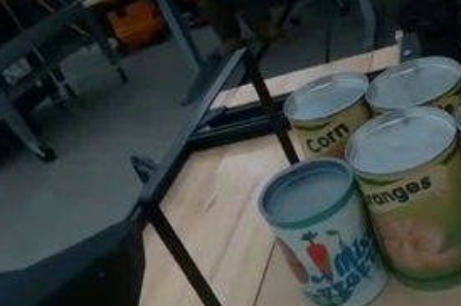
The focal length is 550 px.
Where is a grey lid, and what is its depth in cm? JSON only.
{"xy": [408, 137], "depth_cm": 32.6}
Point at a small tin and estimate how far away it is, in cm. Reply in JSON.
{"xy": [312, 207], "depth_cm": 33.7}
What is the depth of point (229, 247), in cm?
55.2
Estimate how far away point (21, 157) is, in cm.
382.3
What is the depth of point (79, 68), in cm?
519.4
